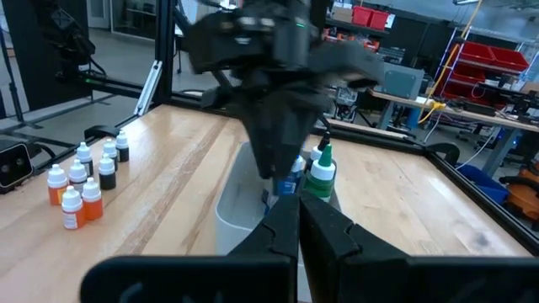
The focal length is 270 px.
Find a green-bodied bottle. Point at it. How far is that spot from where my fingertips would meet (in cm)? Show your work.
Where the fingertips would meet: at (297, 199), depth ≈ 10.9 cm
Green-bodied bottle: at (321, 175), depth ≈ 31.7 cm
Forward = object depth - fingertip depth = 31.7 - 10.9 = 20.8 cm
Right of the fingertips ≈ 4.8 cm
Down from the fingertips ≈ 0.8 cm
Straight-line distance = √(forward² + right² + down²) = √(20.8² + 4.8² + 0.8²) = 21.4 cm
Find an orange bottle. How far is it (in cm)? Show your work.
Location: (56, 180)
Opposite edges: (57, 164), (57, 204)
Size in the image = 204 - 164 = 40 px
Physical size ≈ 4.8 cm
Depth = focal length · physical size / size in the image = 270 · 4.8 / 40 = 32.4 cm
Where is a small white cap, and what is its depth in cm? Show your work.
Location: (72, 201)
Opposite edges: (72, 186), (72, 212)
Size in the image = 212 - 186 = 26 px
Physical size ≈ 2.8 cm
Depth = focal length · physical size / size in the image = 270 · 2.8 / 26 = 29.1 cm
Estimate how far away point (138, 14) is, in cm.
447.7
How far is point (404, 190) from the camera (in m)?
0.527
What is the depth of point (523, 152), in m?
3.016
